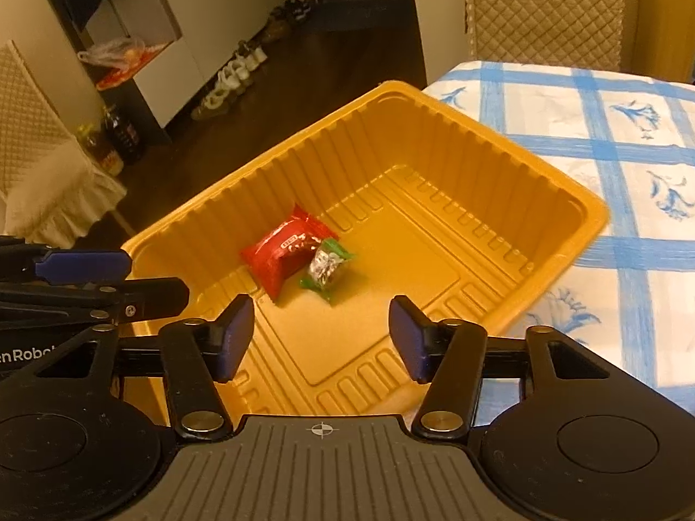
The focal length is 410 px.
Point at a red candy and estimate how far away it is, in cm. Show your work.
Location: (287, 248)
Edges: (255, 277), (315, 218)
Size in pixels = √((315 − 255)² + (277 − 218)²) = 84 px
Physical size ≈ 6.3 cm
Distance = focal length × physical size ÷ size in pixels = 410 × 6.3 ÷ 84 = 30.8 cm
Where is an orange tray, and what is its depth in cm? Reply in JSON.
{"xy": [447, 216], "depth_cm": 30.8}
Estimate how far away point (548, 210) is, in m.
0.234
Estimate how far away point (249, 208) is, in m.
0.313
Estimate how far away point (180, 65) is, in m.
1.931
